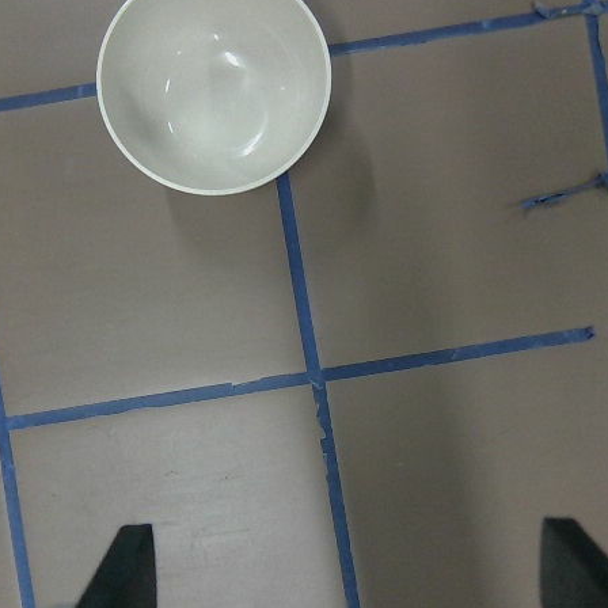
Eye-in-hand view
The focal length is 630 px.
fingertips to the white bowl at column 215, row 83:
left: 7.3 cm, up: 18.7 cm, forward: 32.2 cm
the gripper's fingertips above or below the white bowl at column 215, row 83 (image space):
below
